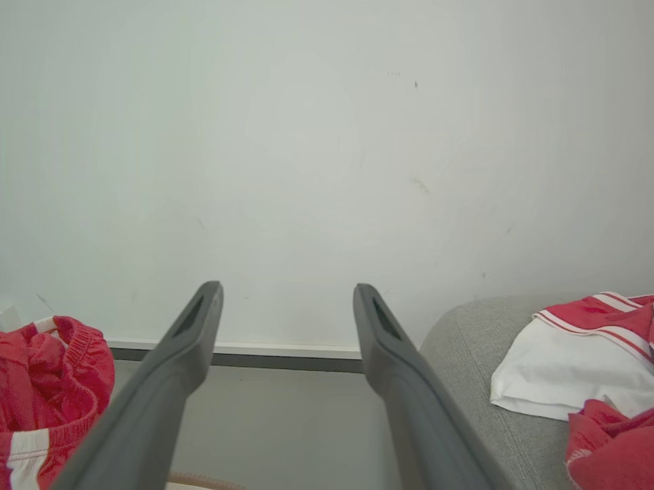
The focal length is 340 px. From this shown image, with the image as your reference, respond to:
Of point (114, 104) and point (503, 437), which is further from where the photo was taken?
point (114, 104)

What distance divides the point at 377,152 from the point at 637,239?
485 millimetres

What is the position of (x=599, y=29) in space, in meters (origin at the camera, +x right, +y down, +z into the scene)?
(0.390, -0.309, 0.513)

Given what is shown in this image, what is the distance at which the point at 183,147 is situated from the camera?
1.998ft

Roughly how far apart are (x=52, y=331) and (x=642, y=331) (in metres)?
0.496

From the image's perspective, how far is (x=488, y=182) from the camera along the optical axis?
0.602 metres

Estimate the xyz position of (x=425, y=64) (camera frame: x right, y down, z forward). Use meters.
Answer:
(0.149, -0.277, 0.545)

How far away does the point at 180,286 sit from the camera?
0.716 meters

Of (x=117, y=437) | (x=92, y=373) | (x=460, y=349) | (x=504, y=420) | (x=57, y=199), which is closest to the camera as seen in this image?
(x=117, y=437)

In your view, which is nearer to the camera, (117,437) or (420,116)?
(117,437)

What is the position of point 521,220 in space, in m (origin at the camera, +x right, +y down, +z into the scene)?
(0.340, -0.043, 0.621)

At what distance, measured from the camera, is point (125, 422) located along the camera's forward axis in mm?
56

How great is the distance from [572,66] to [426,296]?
17.06 inches

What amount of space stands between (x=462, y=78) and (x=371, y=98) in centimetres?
13.8

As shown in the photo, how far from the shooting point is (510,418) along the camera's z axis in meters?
0.275

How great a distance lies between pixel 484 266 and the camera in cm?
65.8

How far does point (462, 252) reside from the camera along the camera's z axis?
0.651m

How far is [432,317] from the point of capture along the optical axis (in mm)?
703

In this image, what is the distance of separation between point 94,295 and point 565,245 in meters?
1.003

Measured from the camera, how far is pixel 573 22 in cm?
51.3

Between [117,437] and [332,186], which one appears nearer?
[117,437]

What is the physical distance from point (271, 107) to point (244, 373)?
1.913 feet

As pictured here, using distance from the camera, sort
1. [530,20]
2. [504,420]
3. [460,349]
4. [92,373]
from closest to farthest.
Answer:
1. [92,373]
2. [504,420]
3. [460,349]
4. [530,20]
